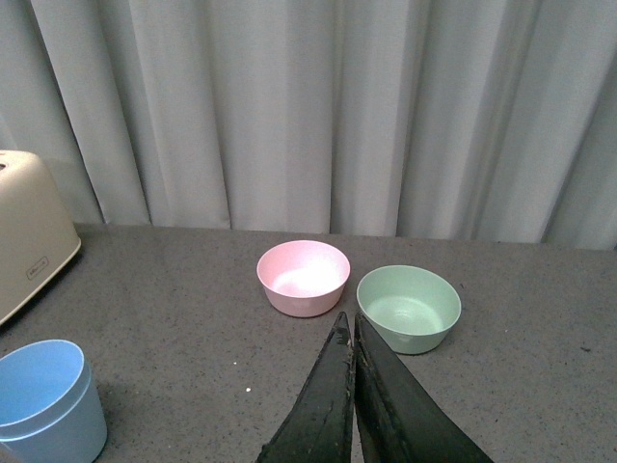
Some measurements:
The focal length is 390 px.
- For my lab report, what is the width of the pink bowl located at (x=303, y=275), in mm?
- 113mm.
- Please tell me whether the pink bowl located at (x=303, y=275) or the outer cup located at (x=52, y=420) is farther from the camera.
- The pink bowl.
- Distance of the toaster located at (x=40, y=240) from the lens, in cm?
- 49.9cm.
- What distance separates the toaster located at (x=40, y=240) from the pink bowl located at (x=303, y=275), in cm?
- 35.1cm.
